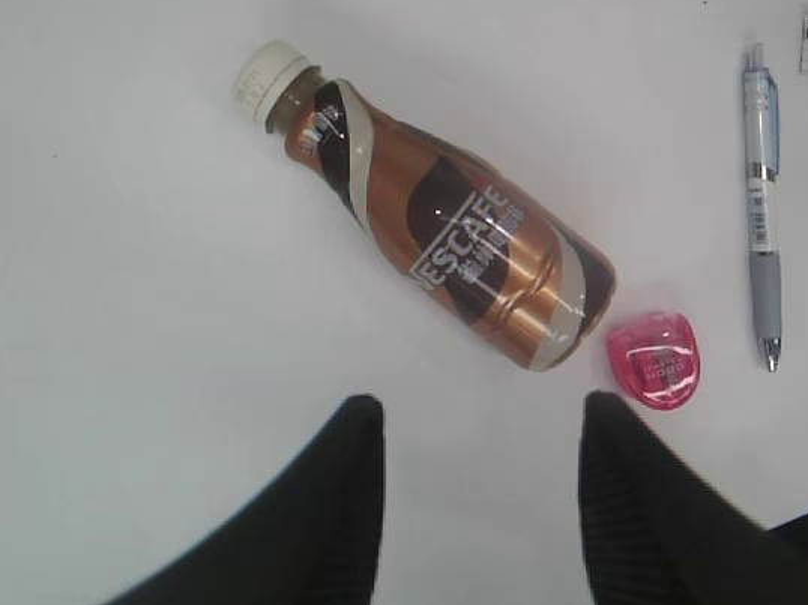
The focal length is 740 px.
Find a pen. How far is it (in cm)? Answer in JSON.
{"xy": [760, 96], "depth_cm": 33.5}
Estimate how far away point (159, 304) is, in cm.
31.8
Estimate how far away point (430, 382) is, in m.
0.33
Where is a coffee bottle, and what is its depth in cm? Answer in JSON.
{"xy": [473, 240], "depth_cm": 27.4}
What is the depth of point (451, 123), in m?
0.33
